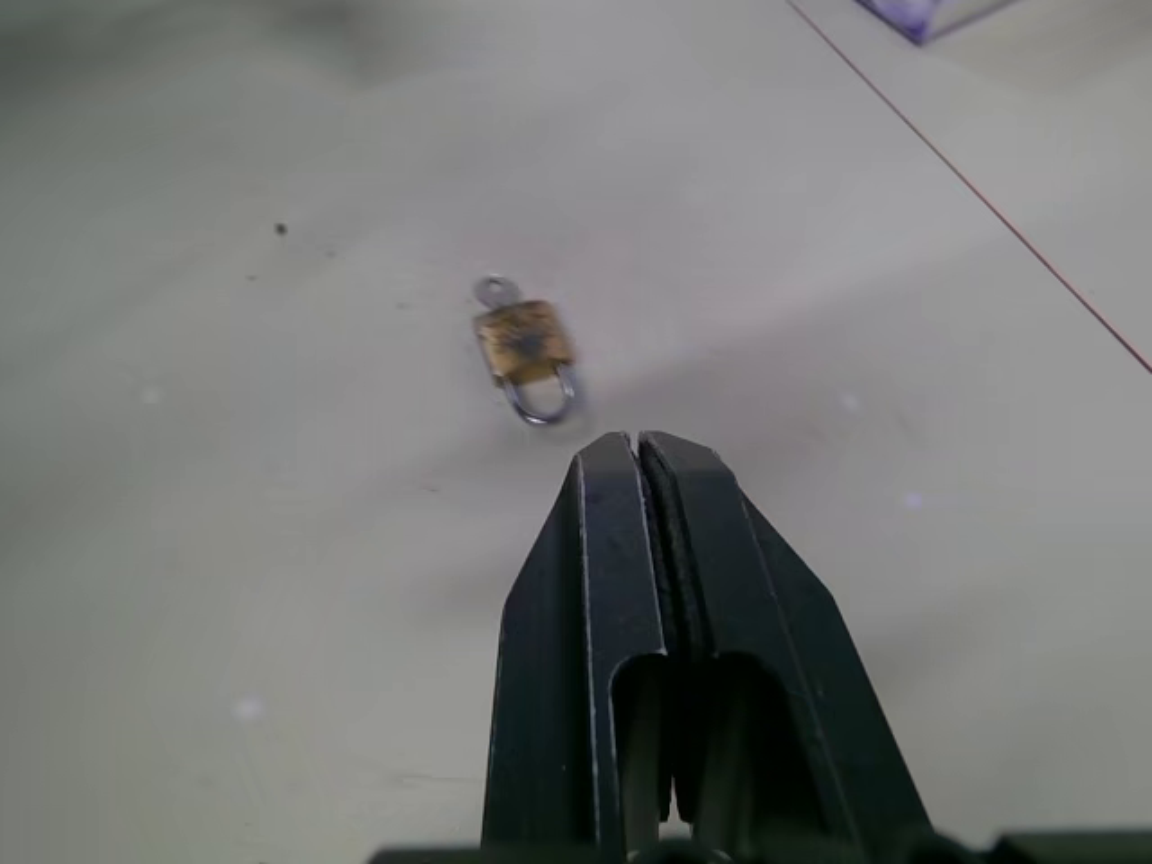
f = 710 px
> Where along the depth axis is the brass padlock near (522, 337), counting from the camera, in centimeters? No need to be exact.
Maybe 22 cm.
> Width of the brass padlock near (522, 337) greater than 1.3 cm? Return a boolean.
true
